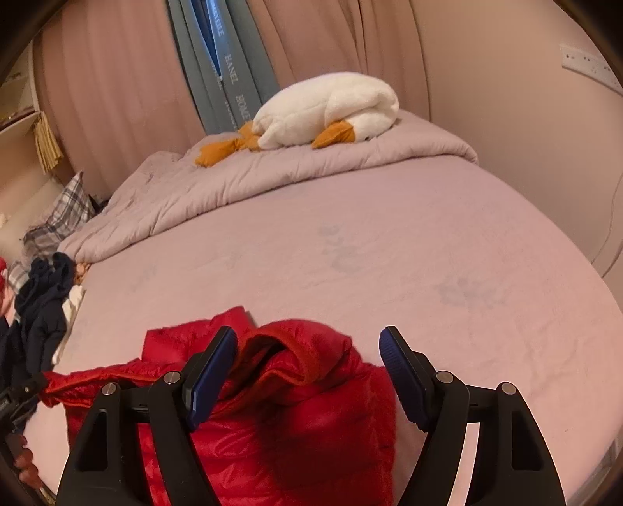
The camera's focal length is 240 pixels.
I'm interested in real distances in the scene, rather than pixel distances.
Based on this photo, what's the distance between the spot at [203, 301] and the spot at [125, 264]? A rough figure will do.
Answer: 42 cm
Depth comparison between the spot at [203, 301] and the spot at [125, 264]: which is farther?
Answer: The spot at [125, 264]
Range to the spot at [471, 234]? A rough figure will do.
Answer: 35 cm
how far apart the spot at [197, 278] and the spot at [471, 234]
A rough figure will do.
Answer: 52 cm
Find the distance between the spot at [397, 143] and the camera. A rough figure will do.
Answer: 58 cm
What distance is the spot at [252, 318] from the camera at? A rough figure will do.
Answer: 34 cm
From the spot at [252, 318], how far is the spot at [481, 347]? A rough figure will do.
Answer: 31 cm
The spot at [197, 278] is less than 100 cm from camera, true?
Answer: Yes
